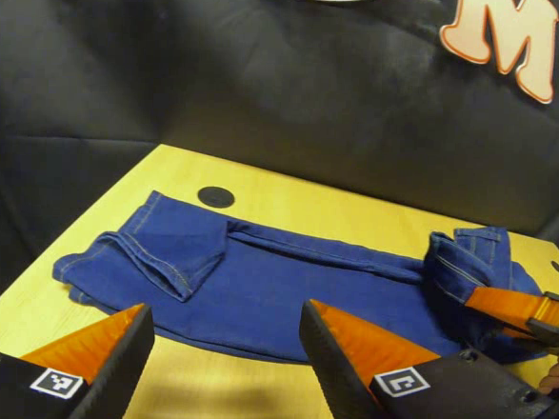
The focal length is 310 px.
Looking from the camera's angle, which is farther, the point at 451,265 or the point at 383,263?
the point at 383,263

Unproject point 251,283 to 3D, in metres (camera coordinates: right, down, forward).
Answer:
(-0.028, 0.092, 0.325)

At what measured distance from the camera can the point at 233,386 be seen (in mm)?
221

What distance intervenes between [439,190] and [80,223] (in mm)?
615

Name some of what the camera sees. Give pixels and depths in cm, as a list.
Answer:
- jeans [268, 291]: 32.1 cm

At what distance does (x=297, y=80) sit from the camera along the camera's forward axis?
0.44 metres

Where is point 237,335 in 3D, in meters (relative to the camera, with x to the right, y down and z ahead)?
(-0.034, 0.134, 0.260)

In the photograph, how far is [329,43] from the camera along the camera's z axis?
0.40m

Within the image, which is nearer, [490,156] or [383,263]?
[383,263]

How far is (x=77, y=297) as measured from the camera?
0.752 feet

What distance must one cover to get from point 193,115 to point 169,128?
56 mm

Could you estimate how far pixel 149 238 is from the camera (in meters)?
0.33

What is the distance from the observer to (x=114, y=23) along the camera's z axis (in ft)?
1.19

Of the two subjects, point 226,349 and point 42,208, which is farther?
point 42,208

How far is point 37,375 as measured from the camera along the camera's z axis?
57mm

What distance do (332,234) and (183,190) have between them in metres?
0.24

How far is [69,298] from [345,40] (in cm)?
51.9

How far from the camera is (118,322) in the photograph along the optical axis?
0.379 ft
